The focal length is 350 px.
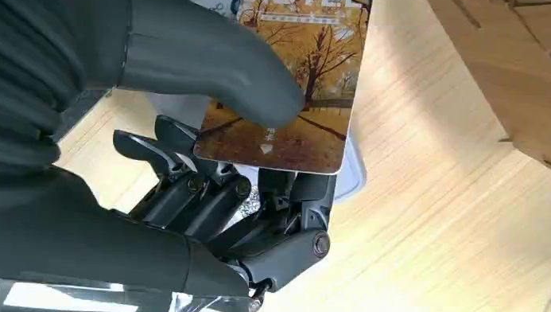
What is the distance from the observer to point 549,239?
11.11 inches

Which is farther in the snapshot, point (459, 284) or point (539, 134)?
point (459, 284)

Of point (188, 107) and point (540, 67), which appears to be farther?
point (188, 107)

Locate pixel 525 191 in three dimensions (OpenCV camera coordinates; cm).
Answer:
(19.6, 2.8, 25.4)

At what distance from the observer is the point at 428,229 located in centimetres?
25.7

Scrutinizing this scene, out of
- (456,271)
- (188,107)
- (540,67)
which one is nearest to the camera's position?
(540,67)

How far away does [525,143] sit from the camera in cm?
21.8

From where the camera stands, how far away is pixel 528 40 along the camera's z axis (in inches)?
5.58

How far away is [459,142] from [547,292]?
0.214m

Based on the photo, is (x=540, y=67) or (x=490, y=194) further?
(x=490, y=194)

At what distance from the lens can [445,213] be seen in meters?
0.252

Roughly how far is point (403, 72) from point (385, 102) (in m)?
0.021

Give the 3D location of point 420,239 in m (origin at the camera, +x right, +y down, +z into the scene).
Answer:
(0.113, 0.065, 0.259)

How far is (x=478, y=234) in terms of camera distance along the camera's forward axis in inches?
10.47

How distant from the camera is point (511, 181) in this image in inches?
9.79

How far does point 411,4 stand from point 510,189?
0.163 metres

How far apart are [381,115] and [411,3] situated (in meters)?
0.065

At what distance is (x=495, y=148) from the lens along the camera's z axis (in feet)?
0.772

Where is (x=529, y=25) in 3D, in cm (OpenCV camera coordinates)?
(10.4, -5.3, 13.4)

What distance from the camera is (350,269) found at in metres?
0.262

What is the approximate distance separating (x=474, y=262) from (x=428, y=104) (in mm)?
155

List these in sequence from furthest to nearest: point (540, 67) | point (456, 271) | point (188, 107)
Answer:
1. point (456, 271)
2. point (188, 107)
3. point (540, 67)

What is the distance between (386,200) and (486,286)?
151 mm
